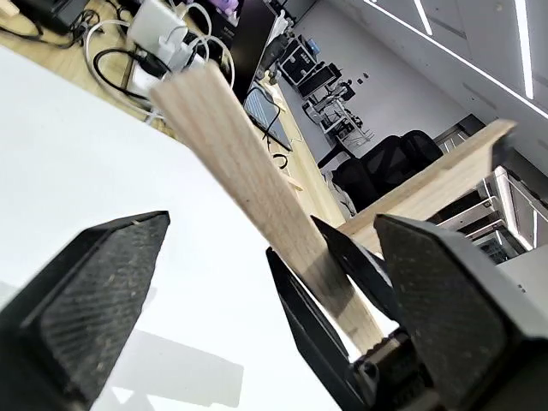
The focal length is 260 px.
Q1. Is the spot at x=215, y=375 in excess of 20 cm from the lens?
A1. Yes

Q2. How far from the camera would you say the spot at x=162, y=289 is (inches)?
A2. 10.3 in

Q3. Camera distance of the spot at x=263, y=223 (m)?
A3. 0.097 m

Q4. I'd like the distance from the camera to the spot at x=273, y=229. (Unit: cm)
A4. 10.0 cm

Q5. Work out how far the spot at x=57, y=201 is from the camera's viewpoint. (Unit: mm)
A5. 235 mm

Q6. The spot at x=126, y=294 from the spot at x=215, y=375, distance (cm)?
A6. 22.9 cm

